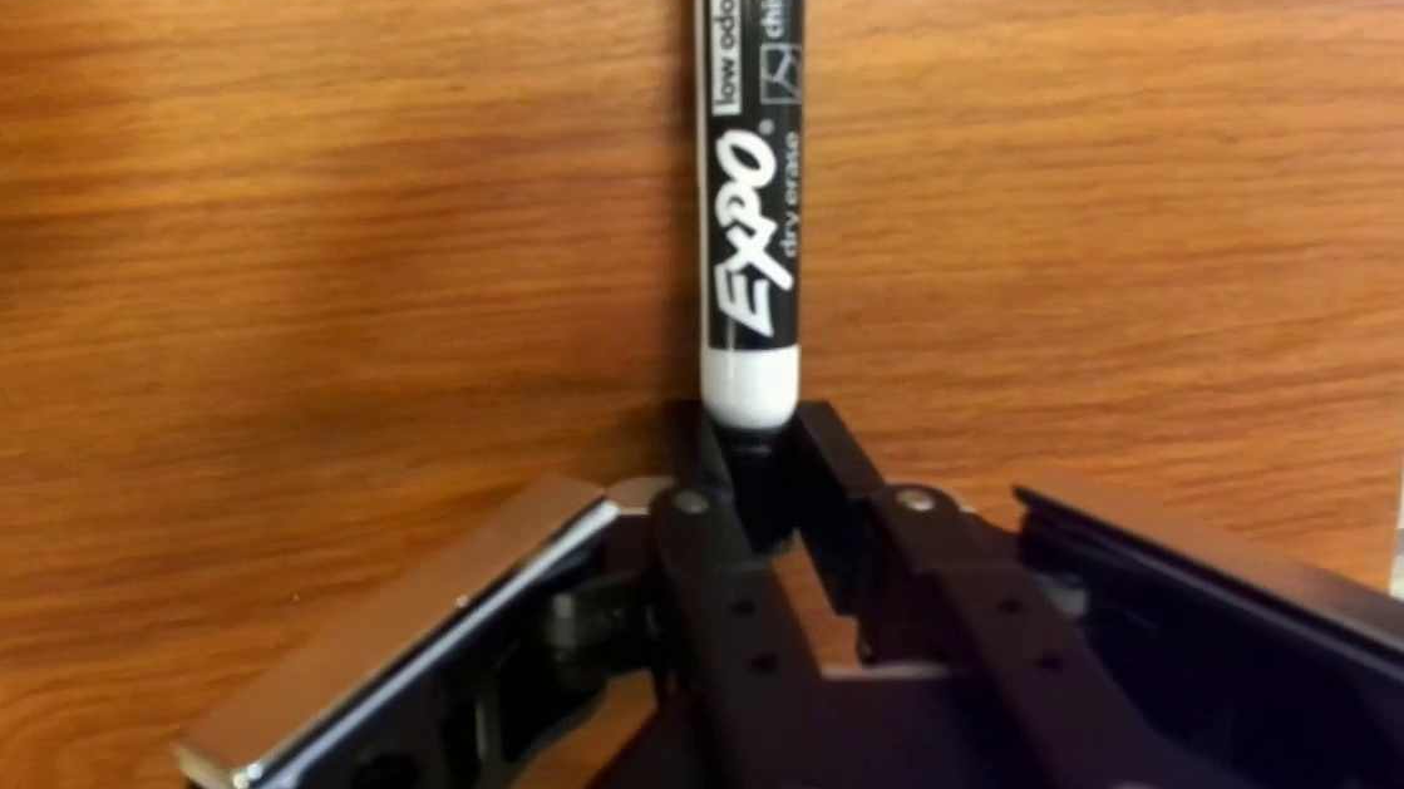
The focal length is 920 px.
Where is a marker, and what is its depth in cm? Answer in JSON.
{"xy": [765, 114], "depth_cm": 15.2}
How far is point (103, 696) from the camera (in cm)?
18.5
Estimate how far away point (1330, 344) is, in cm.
19.3
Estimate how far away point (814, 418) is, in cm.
16.2
